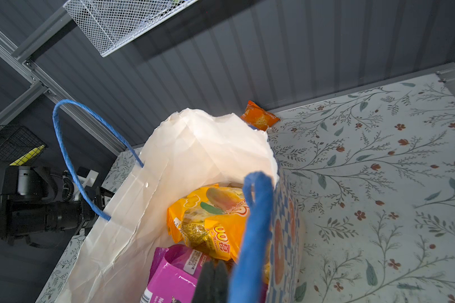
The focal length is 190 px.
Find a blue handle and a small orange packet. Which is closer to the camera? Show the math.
Blue handle: at (245, 281), depth: about 7.9 cm
Small orange packet: at (262, 119), depth: about 56.1 cm
Compare the depths: 7.9 < 56.1
Closer: blue handle
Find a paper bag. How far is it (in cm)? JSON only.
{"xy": [200, 150], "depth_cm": 31.0}
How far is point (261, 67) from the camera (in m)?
0.542
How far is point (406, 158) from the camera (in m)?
0.361
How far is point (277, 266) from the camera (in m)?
0.137
